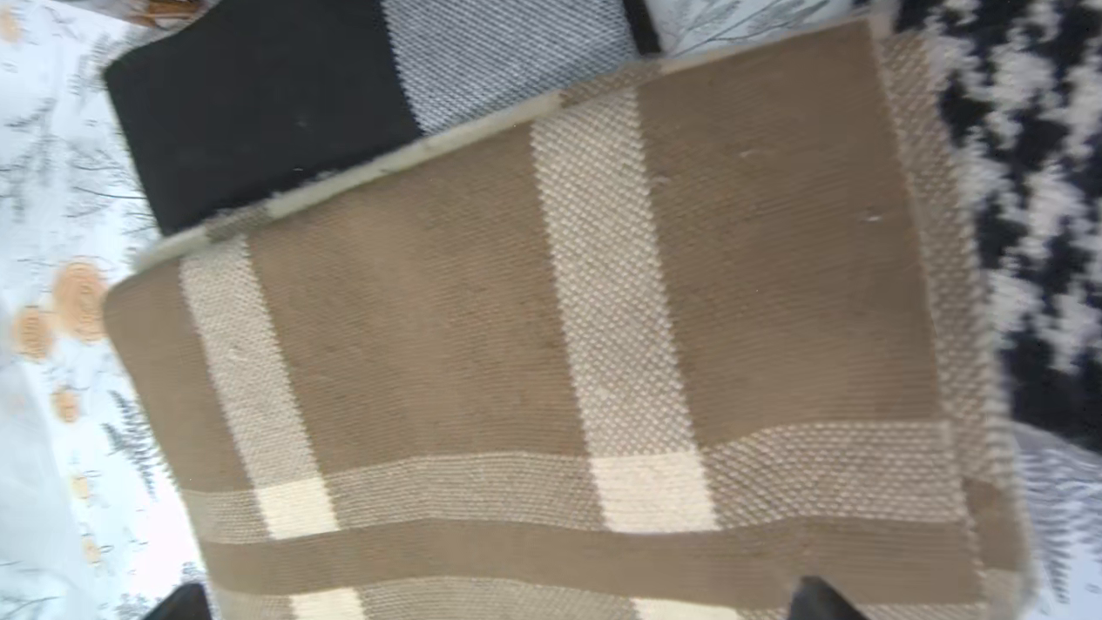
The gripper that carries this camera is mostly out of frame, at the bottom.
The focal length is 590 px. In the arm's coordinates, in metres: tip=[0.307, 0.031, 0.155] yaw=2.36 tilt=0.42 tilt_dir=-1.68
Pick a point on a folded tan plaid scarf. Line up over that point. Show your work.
Folded tan plaid scarf: pixel (554, 384)
Going straight down, the gripper lands at: (567, 426)
Gap right in the image ≈ -0.005 m
Gap up in the image ≈ 0.011 m
Image right, in the arm's axes = (cos(yaw), sin(yaw)) = (cos(2.36), sin(2.36)) = (-0.710, 0.704)
Image up, in the arm's axes = (-sin(yaw), cos(yaw)) = (-0.704, -0.710)
Move = gap right × image right + gap up × image up = -0.005 × (-0.710, 0.704) + 0.011 × (-0.704, -0.710) = (-0.004, -0.011) m
Goal = tip + move = (0.307, 0.031) + (-0.004, -0.011) = (0.303, 0.020) m
Distance to move = √((-0.004)² + (-0.011)²) = 0.012 m
Lined up before the move (within 0.02 m)? 0.012 < 0.02, so yes
